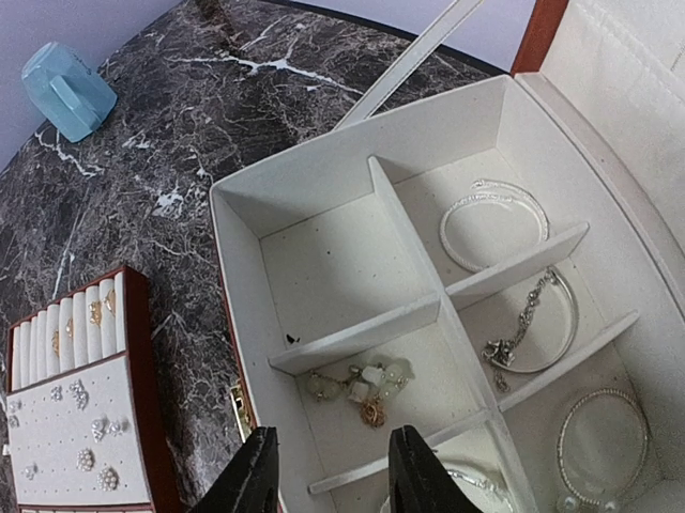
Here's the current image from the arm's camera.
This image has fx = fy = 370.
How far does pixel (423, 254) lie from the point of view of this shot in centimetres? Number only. 15.8
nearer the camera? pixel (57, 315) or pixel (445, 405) pixel (445, 405)
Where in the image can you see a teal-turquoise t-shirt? teal-turquoise t-shirt not visible
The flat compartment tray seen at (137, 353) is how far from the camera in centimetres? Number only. 19.7
